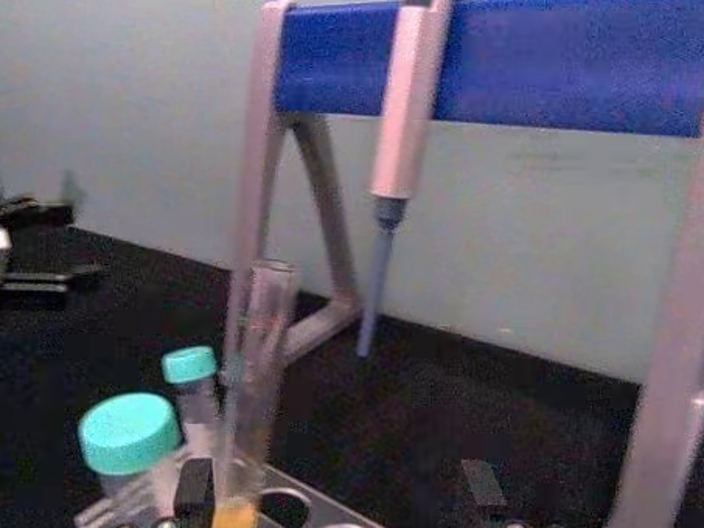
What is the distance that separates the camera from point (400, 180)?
1.132ft

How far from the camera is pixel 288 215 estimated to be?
0.625 meters

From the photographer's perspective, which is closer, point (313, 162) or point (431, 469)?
point (431, 469)

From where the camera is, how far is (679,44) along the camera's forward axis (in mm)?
288

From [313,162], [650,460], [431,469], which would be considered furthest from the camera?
[313,162]

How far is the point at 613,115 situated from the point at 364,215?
28.6 centimetres

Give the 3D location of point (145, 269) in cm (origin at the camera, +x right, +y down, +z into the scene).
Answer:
(-24.2, 0.6, 70.1)

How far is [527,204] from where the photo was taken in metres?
0.478

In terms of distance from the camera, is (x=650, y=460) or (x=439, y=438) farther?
(x=439, y=438)

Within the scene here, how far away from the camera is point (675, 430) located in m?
0.299

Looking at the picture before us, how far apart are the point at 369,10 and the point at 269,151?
11.3 centimetres

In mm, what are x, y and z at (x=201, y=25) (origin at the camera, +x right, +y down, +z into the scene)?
(-151, -238, 607)

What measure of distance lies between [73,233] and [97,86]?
22.0 centimetres

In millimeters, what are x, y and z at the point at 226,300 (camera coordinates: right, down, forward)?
(-130, 38, 623)

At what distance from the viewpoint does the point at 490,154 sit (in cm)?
48.1

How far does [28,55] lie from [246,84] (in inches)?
15.39

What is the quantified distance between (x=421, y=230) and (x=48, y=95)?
56.7 cm

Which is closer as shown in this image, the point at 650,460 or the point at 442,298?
the point at 650,460

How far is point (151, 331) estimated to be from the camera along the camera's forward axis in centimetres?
55.3

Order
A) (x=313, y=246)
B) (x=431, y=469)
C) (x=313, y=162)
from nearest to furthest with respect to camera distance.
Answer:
1. (x=431, y=469)
2. (x=313, y=162)
3. (x=313, y=246)

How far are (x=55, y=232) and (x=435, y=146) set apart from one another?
60.2cm

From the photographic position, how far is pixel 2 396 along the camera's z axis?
0.452m

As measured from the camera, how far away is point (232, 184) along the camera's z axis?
0.659 metres
